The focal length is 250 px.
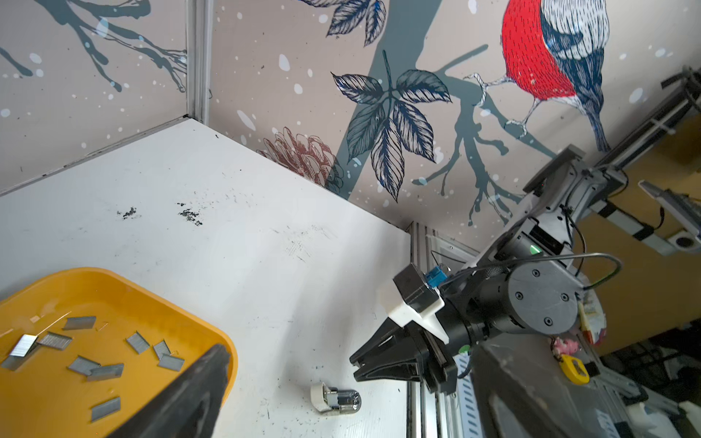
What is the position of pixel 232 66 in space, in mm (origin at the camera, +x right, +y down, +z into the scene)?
(-304, -360, 646)

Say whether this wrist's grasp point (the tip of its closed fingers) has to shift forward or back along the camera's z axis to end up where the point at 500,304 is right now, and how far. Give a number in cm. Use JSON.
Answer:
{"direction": "forward", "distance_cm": 14.3}

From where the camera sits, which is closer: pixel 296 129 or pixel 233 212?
pixel 233 212

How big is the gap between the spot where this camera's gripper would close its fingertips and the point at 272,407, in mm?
326

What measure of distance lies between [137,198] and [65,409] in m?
0.31

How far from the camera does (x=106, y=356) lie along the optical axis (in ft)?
0.98

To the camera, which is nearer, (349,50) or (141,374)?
(141,374)

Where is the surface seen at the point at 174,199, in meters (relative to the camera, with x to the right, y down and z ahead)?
(-0.348, -0.026, 0.492)

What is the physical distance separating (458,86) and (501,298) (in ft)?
1.55

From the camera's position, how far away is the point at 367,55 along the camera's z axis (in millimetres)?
549

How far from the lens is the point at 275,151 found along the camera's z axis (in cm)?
75.6

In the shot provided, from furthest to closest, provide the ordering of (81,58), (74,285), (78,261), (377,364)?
(81,58)
(78,261)
(74,285)
(377,364)

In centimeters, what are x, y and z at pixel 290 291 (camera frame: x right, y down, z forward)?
(-10.8, 13.5, 45.9)

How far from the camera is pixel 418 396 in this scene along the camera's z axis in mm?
421

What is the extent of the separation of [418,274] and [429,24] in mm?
496

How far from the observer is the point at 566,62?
1.600 ft

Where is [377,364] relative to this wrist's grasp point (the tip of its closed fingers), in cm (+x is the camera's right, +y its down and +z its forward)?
(3.2, 10.4, 17.7)

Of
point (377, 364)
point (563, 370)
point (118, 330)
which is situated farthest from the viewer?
point (563, 370)

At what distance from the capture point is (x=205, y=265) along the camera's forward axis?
430mm

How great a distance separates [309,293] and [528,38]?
0.62 meters

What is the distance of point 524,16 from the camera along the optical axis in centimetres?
45.9

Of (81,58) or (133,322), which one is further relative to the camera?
(81,58)

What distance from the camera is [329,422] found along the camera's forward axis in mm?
349

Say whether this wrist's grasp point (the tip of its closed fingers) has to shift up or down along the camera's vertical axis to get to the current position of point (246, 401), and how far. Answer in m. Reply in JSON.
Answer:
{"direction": "down", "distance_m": 0.183}

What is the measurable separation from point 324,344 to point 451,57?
22.90 inches

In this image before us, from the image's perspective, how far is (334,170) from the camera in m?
0.75

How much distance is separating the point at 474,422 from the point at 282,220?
512 millimetres
